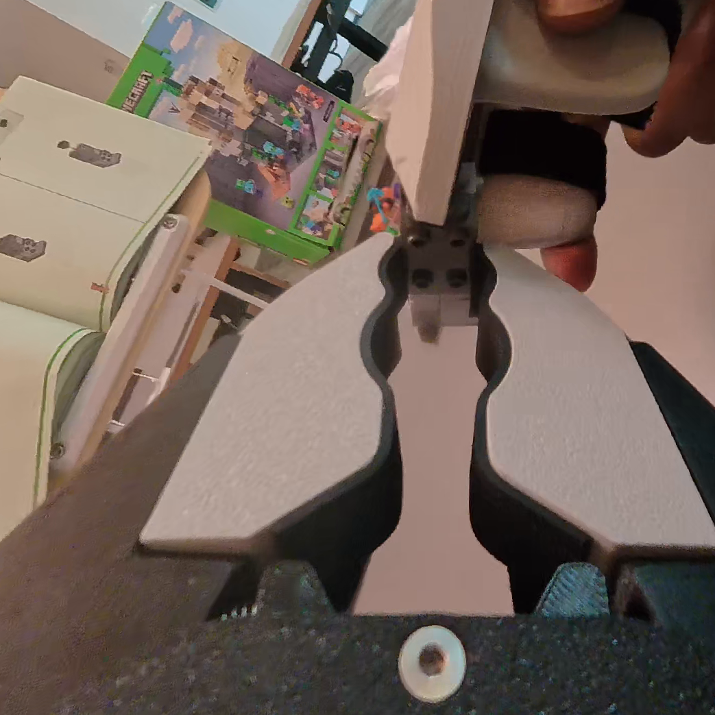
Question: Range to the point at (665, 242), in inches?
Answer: approximately 8.7 inches

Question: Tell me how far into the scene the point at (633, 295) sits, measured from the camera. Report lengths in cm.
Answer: approximately 22.8 centimeters

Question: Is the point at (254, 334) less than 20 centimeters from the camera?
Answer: yes

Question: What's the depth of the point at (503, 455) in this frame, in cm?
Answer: approximately 7.3 centimeters

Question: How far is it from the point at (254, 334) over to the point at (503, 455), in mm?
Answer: approximately 47 millimeters

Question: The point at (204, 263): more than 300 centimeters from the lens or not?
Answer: no

